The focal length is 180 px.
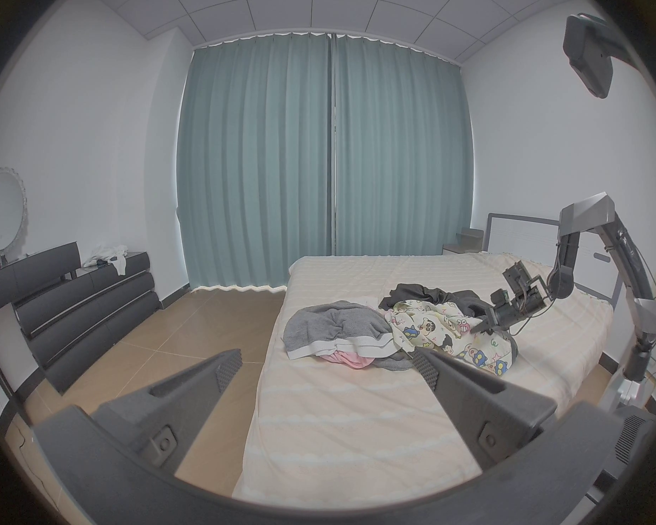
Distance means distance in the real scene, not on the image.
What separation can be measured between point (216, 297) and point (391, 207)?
1.99 metres

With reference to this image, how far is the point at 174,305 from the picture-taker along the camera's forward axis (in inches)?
56.23

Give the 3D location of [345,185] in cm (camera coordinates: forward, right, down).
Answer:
(166.2, 16.4, -72.8)

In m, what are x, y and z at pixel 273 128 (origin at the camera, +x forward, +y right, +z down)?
(1.451, -0.509, -1.268)

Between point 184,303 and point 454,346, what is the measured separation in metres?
2.07

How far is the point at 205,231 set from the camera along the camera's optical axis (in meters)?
1.64

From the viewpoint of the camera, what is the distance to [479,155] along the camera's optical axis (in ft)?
5.11

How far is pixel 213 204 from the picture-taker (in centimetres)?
158.1

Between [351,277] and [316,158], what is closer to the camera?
[351,277]

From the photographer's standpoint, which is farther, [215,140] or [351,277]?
[215,140]

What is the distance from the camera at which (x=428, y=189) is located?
1.75m

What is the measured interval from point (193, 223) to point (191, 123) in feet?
3.49

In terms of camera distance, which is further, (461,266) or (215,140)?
(215,140)

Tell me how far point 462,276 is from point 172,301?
8.124 feet

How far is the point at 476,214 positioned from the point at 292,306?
2.30 metres

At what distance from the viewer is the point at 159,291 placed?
1.30 m

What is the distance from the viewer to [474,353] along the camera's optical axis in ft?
1.24

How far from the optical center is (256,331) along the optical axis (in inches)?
46.46

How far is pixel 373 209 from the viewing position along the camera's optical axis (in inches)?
69.07

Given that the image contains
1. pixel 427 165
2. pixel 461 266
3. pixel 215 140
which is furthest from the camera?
pixel 427 165

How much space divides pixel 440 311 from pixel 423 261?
3.322 feet

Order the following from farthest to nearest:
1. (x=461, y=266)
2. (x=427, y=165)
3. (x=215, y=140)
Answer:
(x=427, y=165)
(x=215, y=140)
(x=461, y=266)

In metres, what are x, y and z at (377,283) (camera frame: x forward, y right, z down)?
(0.941, 0.257, 0.108)
